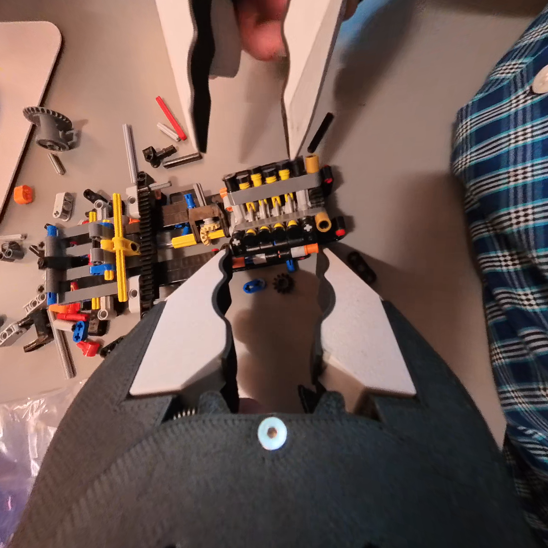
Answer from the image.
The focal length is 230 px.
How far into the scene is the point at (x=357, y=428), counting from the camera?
0.050 m.

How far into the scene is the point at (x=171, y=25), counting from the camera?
0.110 m.

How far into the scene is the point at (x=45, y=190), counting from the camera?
0.198 m.

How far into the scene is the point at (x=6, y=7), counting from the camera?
0.243 m.

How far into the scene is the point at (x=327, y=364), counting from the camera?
0.068 m.

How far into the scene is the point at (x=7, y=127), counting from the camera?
0.212 m.

